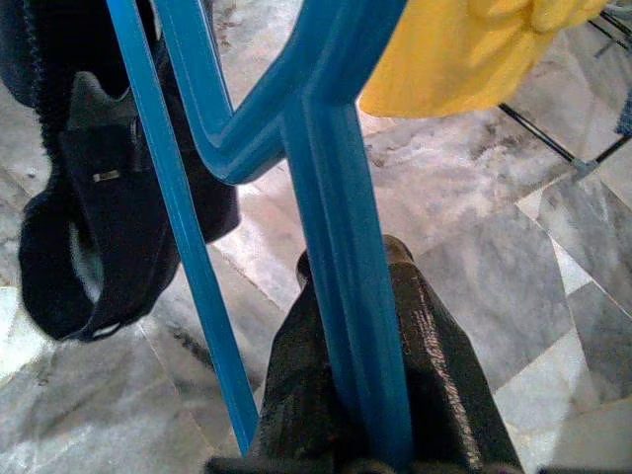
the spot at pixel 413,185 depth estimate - 88.3 cm
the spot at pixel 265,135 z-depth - 6.3 cm
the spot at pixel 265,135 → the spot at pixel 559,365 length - 95.1 cm
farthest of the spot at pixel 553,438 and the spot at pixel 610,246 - the spot at pixel 610,246
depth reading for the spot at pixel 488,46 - 61.6 cm
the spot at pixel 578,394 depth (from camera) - 80.4 cm
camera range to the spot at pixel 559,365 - 81.6 cm
